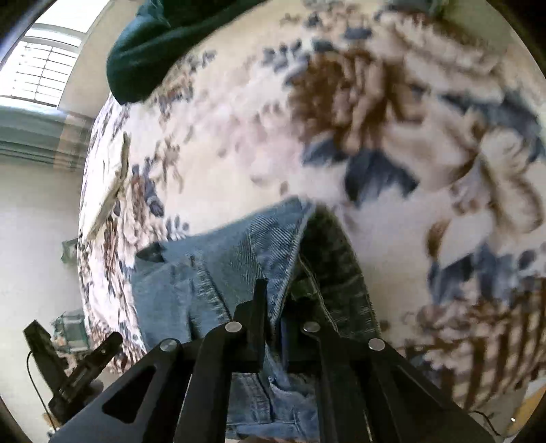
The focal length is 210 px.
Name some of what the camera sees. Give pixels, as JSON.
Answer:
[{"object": "pants", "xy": [218, 269]}, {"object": "blanket", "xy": [341, 119]}]

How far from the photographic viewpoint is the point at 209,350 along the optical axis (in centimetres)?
6.4

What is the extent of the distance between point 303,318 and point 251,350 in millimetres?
30

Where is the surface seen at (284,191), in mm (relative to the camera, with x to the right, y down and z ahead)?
(14, -38, 200)

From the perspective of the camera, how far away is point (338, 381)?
49 mm

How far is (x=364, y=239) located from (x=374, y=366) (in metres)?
0.124

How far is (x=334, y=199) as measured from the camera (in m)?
0.177

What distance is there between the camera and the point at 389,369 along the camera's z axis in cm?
5.1

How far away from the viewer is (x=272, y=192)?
0.677ft

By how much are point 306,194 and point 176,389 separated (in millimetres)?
176

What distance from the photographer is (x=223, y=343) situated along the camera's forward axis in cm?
6.8

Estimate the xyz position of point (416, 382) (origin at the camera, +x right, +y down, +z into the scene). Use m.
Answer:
(0.048, 0.049, 0.043)

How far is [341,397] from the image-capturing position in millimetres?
43

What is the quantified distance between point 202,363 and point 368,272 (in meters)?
0.148

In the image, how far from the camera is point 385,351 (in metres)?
0.060
